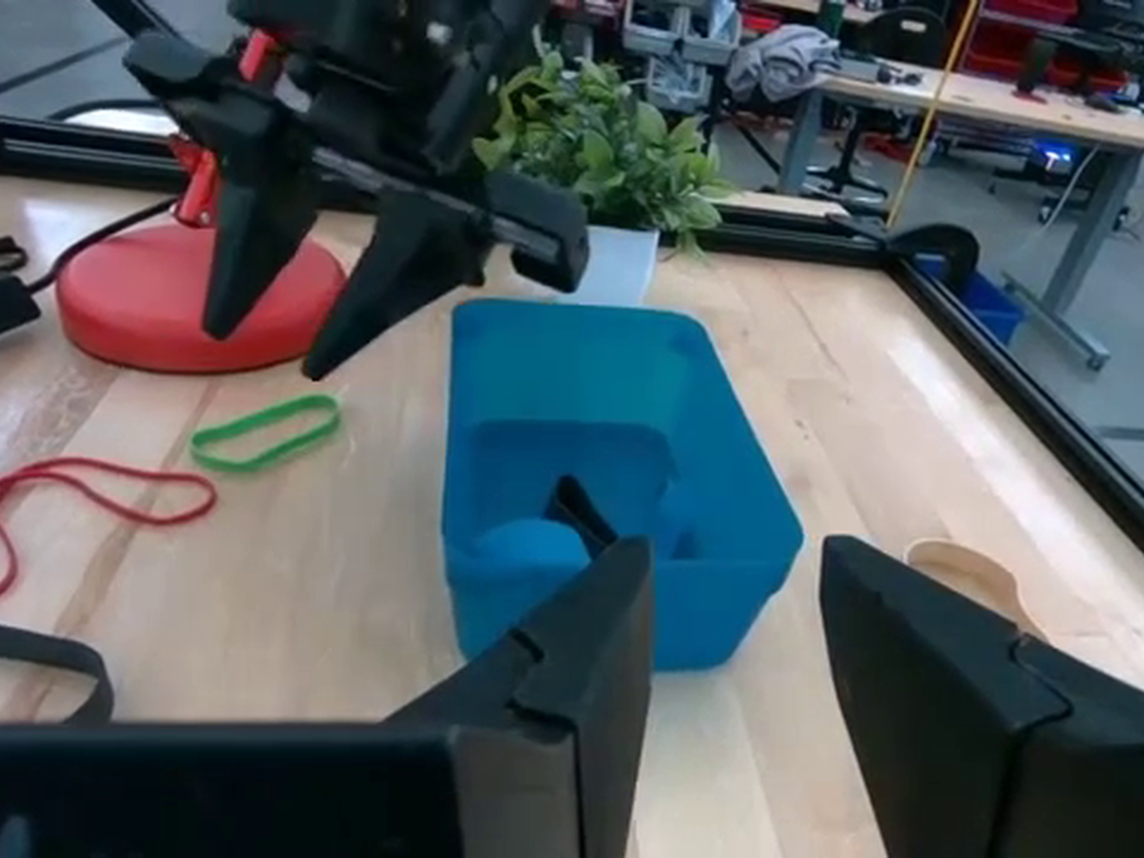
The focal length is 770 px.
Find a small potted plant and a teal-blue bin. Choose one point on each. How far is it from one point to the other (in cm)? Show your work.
Small potted plant: pixel (585, 139), depth ≈ 44.9 cm
Teal-blue bin: pixel (594, 401), depth ≈ 42.2 cm
Offset across the image ≈ 15.5 cm
Depth offset = 44.9 − 42.2 = 2.7 cm
Distance = √(offset across the image² + depth offset²) = √(15.5² + 2.7²) = 15.7 cm
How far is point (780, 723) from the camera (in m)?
0.291
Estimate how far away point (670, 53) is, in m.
2.047
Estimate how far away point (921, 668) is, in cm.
7.4
